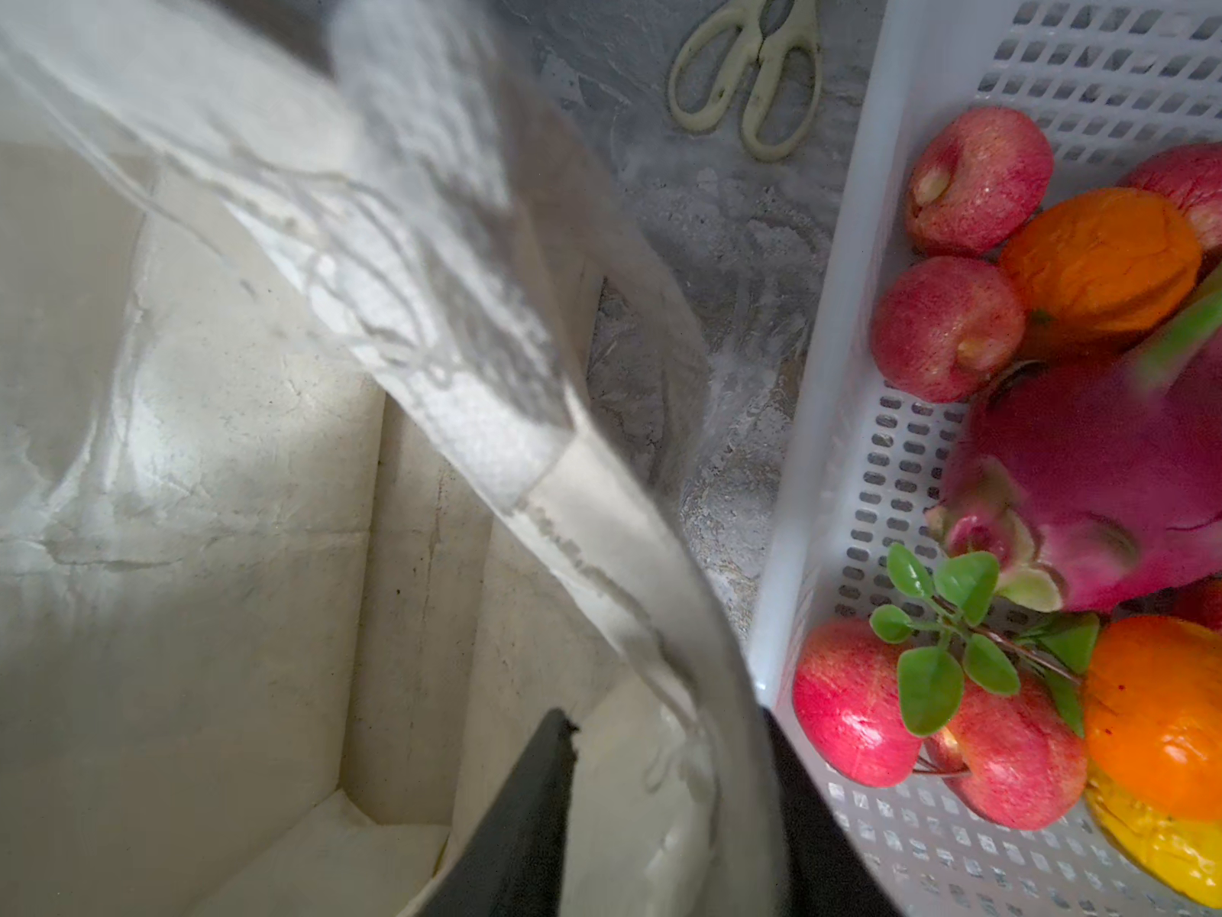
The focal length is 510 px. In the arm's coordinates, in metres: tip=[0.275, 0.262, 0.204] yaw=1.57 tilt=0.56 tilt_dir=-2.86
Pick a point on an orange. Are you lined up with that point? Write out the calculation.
Orange: at (1169, 695)
Going straight down, the gripper lands at: (715, 569)
Error right in the image ≈ 0.155 m
Error up in the image ≈ -0.022 m
Image right, in the arm's axes = (cos(yaw), sin(yaw)) = (cos(1.57), sin(1.57)) = (0.001, 1.000)
Image up, in the arm's axes = (-sin(yaw), cos(yaw)) = (-1.000, 0.001)
Move = error right × image right + error up × image up = 0.155 × (0.001, 1.000) + (-0.022) × (-1.000, 0.001) = (0.022, 0.155) m
New position = tip + move = (0.275, 0.262) + (0.022, 0.155) = (0.297, 0.417) m
Length of the move = √(0.022² + 0.155²) = 0.157 m
Lined up (within 0.02 m)? 0.157 ≥ 0.02, so no
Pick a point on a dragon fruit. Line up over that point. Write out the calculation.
Dragon fruit: at (1098, 475)
Going straight down, the gripper lands at: (715, 569)
Error right in the image ≈ 0.137 m
Error up in the image ≈ 0.046 m
Image right, in the arm's axes = (cos(yaw), sin(yaw)) = (cos(1.57), sin(1.57)) = (0.001, 1.000)
Image up, in the arm's axes = (-sin(yaw), cos(yaw)) = (-1.000, 0.001)
Move = error right × image right + error up × image up = 0.137 × (0.001, 1.000) + 0.046 × (-1.000, 0.001) = (-0.046, 0.137) m
New position = tip + move = (0.275, 0.262) + (-0.046, 0.137) = (0.229, 0.399) m
Length of the move = √((-0.046)² + 0.137²) = 0.145 m
Lined up already (within 0.02 m)? 0.145 ≥ 0.02, so no
